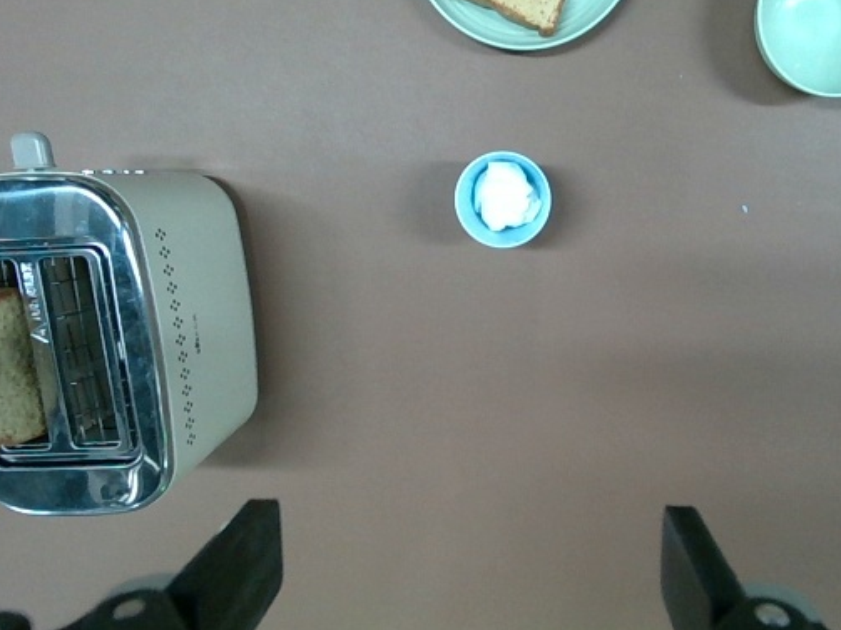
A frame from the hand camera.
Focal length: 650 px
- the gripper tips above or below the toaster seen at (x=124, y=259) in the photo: below
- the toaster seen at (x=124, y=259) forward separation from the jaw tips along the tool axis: 28.1 centimeters
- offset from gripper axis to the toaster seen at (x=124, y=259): left 25.6 centimeters, up 6.3 centimeters
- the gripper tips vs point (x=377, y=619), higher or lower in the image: higher
